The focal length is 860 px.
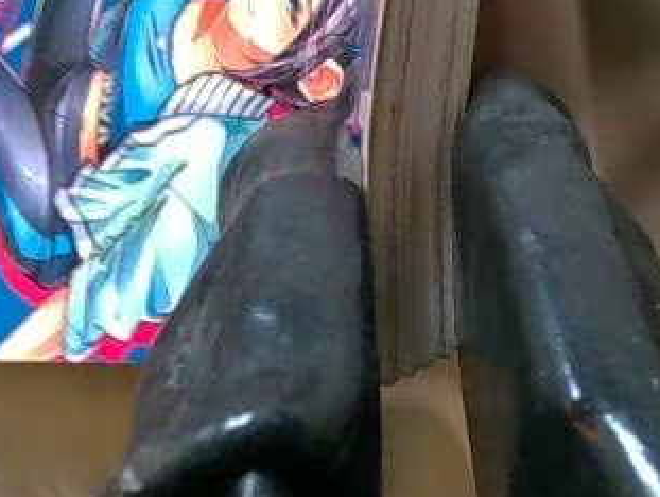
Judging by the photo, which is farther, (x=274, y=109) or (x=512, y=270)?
(x=274, y=109)

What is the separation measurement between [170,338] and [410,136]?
3.8cm

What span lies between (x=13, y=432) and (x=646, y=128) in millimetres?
195

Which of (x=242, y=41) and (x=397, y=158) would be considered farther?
(x=242, y=41)

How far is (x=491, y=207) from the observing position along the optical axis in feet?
0.24

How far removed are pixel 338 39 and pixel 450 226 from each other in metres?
0.04

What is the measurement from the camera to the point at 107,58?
0.17 m

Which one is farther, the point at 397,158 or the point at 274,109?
the point at 274,109

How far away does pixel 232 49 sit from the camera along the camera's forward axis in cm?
13.3

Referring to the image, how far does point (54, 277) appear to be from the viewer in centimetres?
17.6

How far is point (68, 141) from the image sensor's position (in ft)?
0.58

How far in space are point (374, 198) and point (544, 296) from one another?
30 millimetres

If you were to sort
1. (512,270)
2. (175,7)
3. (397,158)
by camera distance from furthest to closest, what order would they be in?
(175,7) > (397,158) > (512,270)

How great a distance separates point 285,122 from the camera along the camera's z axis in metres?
0.09

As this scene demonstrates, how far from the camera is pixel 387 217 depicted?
0.09 m

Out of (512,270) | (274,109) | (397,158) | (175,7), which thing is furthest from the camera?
(175,7)

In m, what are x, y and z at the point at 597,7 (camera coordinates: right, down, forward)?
(0.036, -0.033, 0.111)

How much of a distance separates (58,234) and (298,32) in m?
0.08

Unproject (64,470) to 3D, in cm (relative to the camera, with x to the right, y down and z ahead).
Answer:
(-6.9, 5.7, 23.3)

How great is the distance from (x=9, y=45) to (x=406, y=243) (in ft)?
0.51

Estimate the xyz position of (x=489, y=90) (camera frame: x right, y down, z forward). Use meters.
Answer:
(0.018, -0.018, 0.094)

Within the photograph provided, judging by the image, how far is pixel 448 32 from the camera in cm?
9.5

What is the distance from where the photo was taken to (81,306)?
0.16 m
